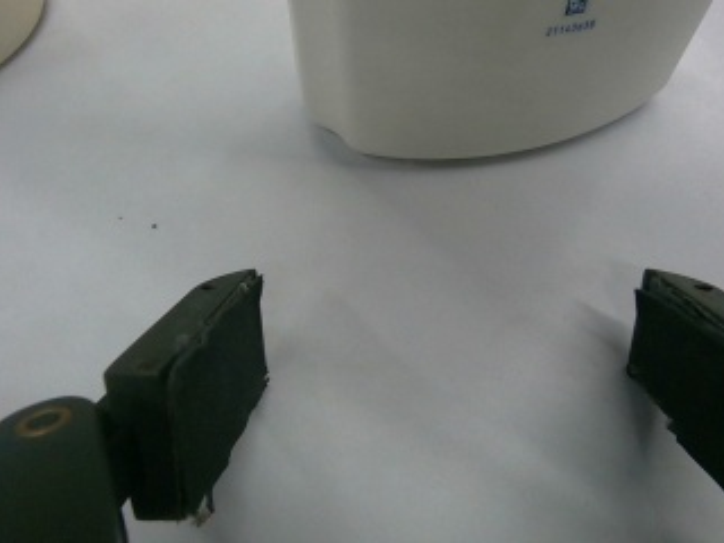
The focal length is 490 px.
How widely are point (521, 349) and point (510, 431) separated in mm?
17

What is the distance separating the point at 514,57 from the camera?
0.317 ft

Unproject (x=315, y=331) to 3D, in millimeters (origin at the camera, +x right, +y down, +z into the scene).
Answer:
(-10, 13, 108)

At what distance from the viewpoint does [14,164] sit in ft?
0.452

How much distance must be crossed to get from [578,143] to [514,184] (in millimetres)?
23

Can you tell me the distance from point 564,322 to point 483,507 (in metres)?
0.042

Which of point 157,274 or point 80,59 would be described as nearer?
point 157,274

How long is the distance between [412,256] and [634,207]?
5.7cm

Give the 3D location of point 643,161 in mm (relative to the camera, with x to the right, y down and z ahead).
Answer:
(74, -29, 122)

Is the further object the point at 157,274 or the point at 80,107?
the point at 80,107

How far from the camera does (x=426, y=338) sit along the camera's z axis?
105 millimetres

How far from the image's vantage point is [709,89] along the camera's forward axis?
132 mm

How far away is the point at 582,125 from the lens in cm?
11.9

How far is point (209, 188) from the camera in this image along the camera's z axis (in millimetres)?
129

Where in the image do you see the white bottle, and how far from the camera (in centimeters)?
(492, 78), 10.0 centimeters

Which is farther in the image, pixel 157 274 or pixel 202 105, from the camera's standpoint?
pixel 202 105

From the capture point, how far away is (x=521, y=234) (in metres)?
0.115

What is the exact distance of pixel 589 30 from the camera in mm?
95
